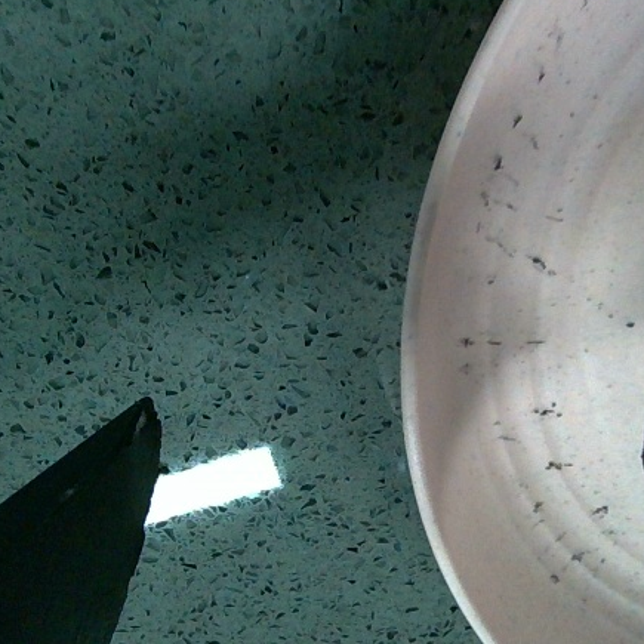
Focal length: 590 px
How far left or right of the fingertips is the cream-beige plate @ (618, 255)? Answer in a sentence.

Measured left/right from the fingertips, the cream-beige plate sits 46 mm right.

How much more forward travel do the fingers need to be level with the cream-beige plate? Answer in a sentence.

Moving straight along its axis, the tool tip reaches the level of the cream-beige plate after 31 mm.

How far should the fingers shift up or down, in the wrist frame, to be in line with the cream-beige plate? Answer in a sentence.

Relative to where the jaws point in the wrist view, the cream-beige plate is 16 mm up.

